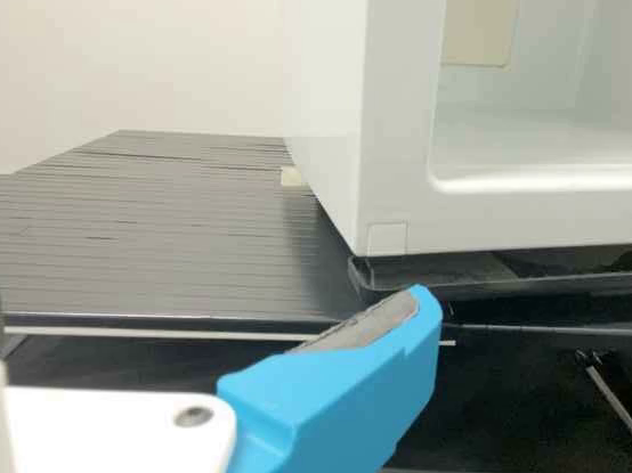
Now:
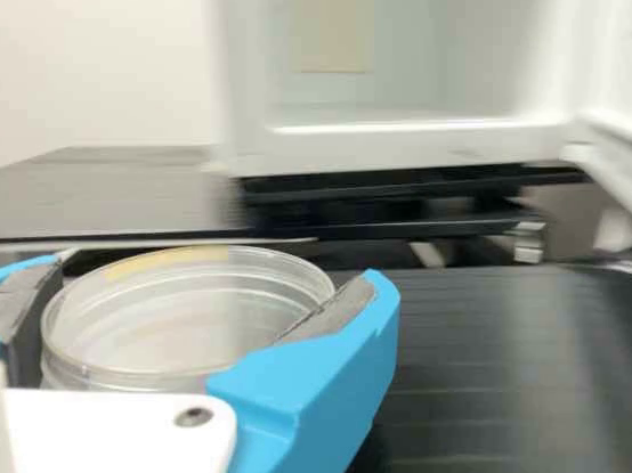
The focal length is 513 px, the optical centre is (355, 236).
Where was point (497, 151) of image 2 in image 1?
out of view
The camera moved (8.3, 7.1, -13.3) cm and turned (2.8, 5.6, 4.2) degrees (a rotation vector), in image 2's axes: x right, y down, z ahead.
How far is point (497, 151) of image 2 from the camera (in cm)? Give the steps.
Match in image 1: out of view, so can't triangulate
Estimated depth ≈ 45.1 cm
